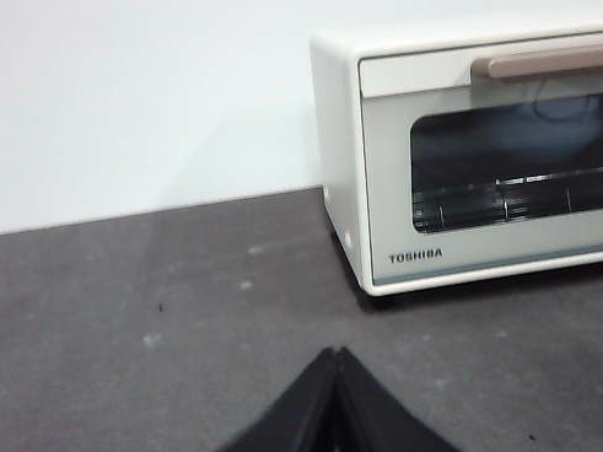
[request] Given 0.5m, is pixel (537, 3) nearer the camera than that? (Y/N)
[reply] N
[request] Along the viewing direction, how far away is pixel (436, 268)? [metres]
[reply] 0.423m from the camera.
